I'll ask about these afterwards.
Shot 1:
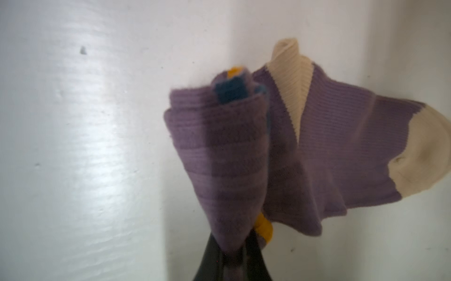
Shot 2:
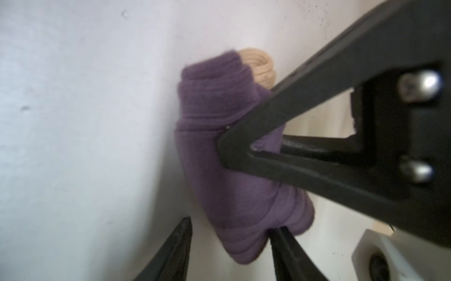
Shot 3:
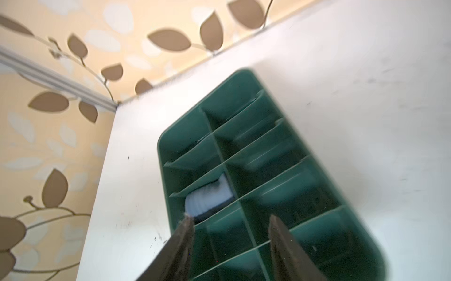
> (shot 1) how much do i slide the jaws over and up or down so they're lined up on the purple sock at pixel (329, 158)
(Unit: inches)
3.0 inches to the right / 0.8 inches up.
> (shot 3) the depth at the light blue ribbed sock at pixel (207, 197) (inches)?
10.9 inches.
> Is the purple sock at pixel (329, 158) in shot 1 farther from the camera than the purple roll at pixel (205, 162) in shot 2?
Yes.
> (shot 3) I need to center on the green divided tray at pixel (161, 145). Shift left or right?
Left.
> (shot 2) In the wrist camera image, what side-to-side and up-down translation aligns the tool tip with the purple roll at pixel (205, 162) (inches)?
0.5 inches to the left / 1.7 inches up.
